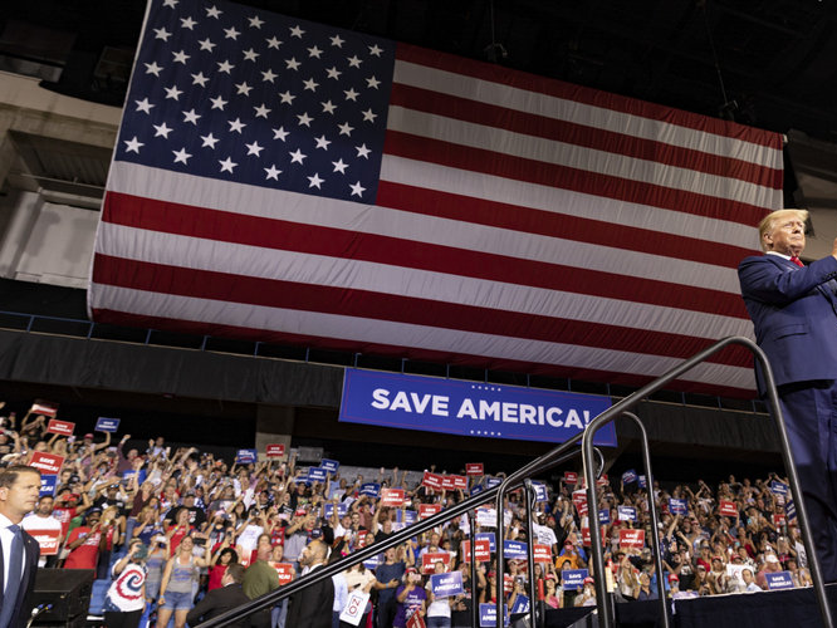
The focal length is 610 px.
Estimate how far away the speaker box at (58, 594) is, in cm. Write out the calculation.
Edge pixels: (31, 597), (91, 597)
True size ~ 28.0 cm
Size in pixels = 91 - 31 = 60 px
Distance = focal length * true size / size in pixels = 610 * 28.0 / 60 = 284.7 cm
